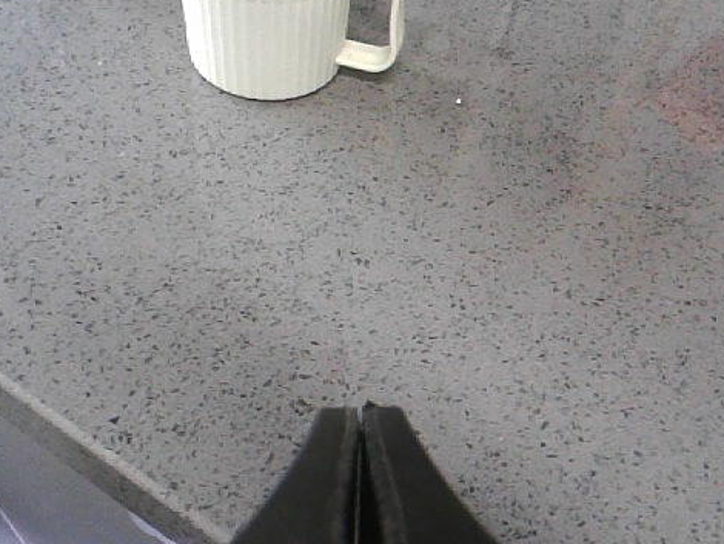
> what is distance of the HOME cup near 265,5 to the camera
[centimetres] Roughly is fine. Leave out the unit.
32
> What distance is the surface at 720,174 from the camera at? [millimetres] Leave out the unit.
360
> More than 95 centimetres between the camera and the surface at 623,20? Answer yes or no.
no
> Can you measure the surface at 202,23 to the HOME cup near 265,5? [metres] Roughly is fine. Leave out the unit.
0.04
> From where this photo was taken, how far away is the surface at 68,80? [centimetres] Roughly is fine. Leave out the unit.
36
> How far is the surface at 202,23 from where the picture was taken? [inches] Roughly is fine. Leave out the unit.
13
